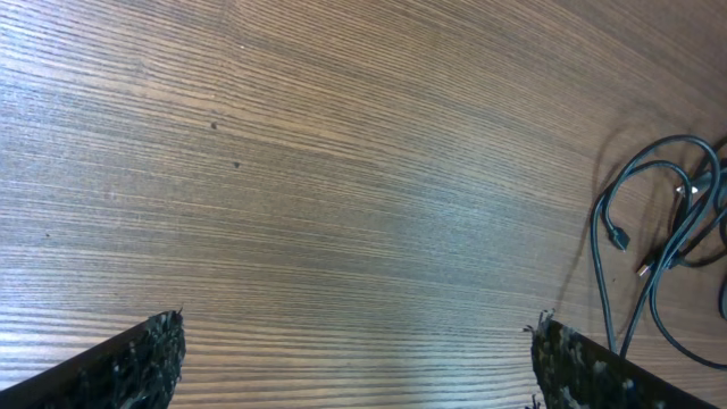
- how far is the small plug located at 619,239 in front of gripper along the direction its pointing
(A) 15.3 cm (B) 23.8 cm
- B
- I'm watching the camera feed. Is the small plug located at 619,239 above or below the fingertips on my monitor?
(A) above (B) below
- A
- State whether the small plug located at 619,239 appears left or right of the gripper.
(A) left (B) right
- B
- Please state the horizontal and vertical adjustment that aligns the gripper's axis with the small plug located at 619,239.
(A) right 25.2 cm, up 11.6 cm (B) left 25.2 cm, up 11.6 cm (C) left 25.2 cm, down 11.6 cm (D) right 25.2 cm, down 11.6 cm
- D
